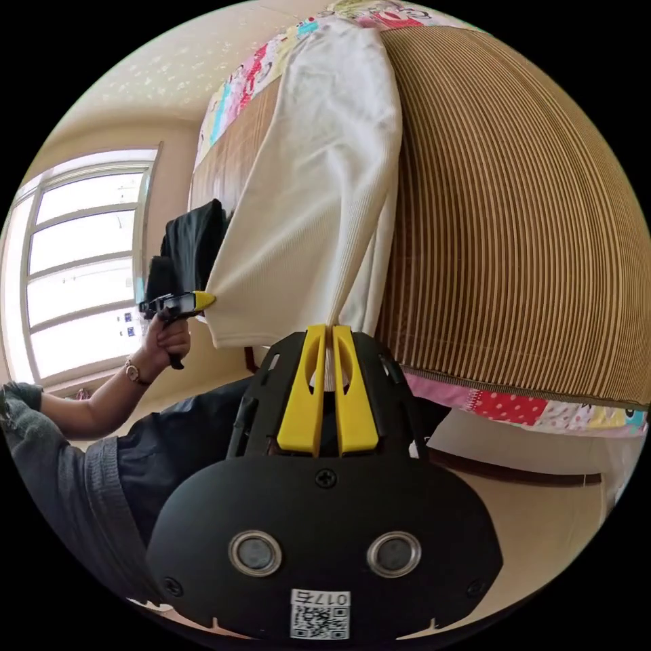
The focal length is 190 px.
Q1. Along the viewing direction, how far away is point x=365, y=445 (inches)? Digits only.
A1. 2.3

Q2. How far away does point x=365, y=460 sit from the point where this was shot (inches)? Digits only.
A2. 1.9

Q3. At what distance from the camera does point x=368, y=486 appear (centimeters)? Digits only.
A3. 4.2

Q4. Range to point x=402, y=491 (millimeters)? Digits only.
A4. 40

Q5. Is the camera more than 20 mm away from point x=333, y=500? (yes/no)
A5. Yes

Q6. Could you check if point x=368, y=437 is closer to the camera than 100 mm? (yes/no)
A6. Yes

